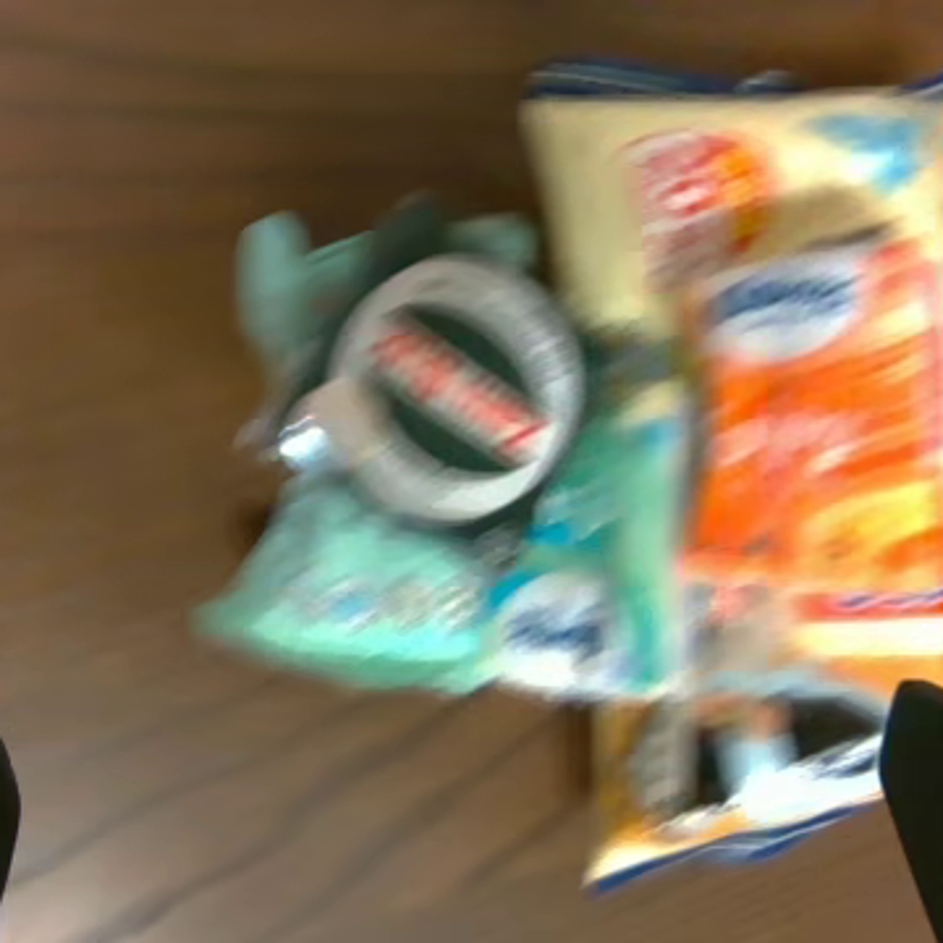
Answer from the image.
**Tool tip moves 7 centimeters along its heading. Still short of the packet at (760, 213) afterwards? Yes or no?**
Yes.

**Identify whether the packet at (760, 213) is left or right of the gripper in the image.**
Right.

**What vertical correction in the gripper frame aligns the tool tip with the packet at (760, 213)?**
Up: 4.0 centimeters.

